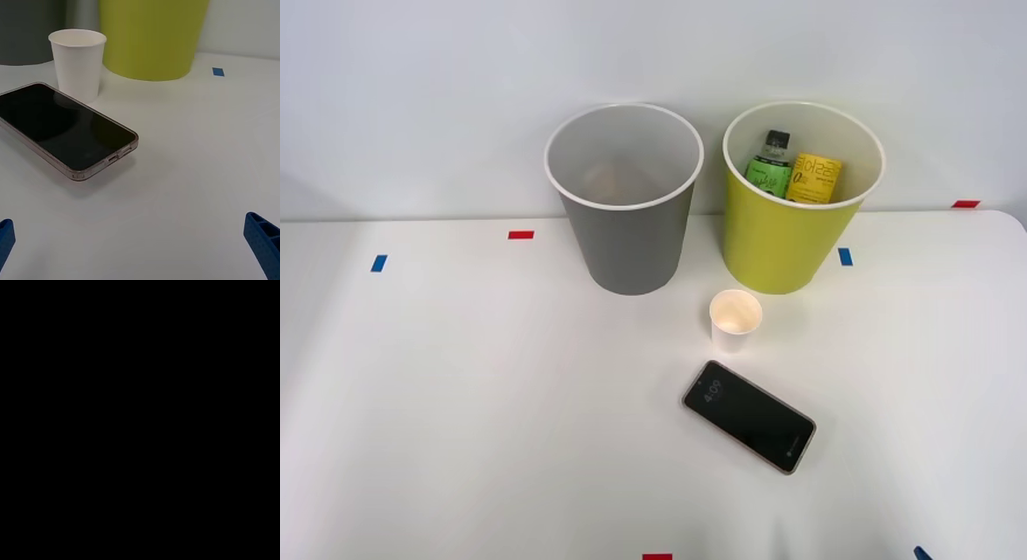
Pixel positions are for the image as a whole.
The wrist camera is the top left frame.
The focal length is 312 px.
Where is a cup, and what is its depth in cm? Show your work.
Position in the image: (76, 62)
Edge pixels: (54, 62), (102, 68)
Size in pixels = √((102 - 54)² + (68 - 62)²) = 48 px
Physical size ≈ 6.1 cm
Distance = focal length × physical size / size in pixels = 312 × 6.1 / 48 = 39.6 cm
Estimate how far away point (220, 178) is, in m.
0.308
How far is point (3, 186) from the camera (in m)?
0.277
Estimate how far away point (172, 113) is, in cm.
41.4
